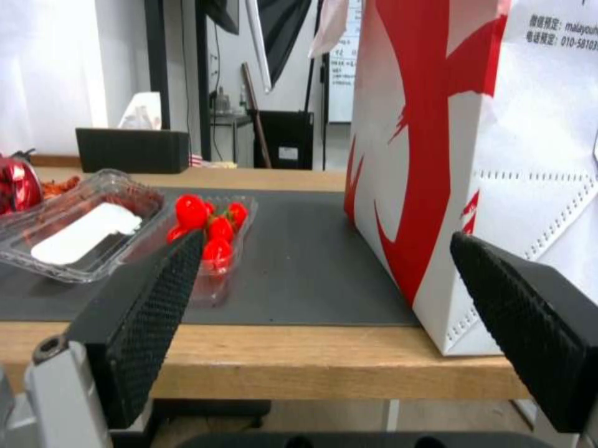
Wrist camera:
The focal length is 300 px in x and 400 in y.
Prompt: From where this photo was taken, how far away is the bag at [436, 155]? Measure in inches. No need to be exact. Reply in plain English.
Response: That's 8 inches.

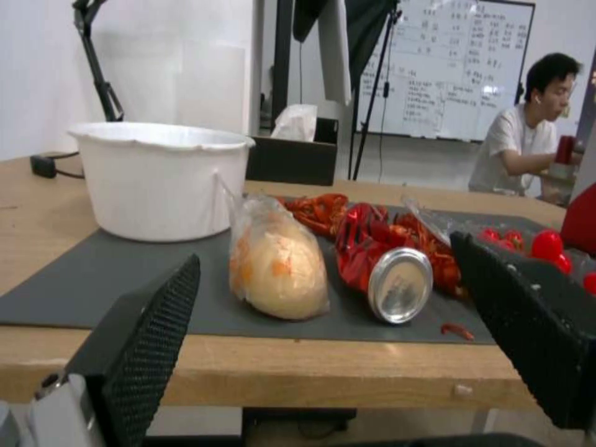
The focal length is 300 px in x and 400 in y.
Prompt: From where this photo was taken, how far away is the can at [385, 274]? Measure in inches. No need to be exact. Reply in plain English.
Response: That's 9 inches.

